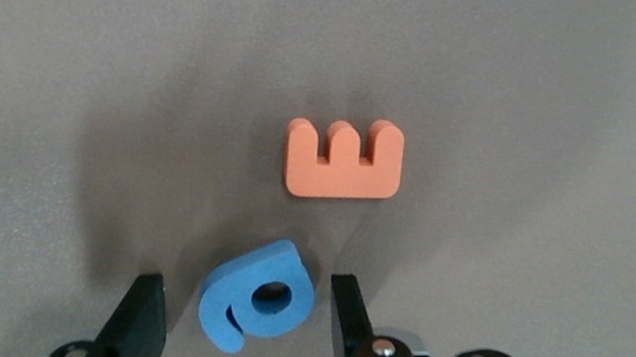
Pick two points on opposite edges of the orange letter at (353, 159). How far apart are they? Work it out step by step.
Real size ≈ 3.2 cm
Edges: (286, 158), (402, 160)
Apparent size = √((402 − 286)² + (160 − 158)²) = 116 px
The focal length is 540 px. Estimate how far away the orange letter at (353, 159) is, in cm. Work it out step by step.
Depth = focal length × real size / apparent size = 540 × 3.2 / 116 = 14.9 cm
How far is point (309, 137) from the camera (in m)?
0.143
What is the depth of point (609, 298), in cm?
17.1
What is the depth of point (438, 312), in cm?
16.6
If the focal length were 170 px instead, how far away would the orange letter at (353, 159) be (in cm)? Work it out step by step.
Depth = focal length × real size / apparent size = 170 × 3.2 / 116 = 4.7 cm
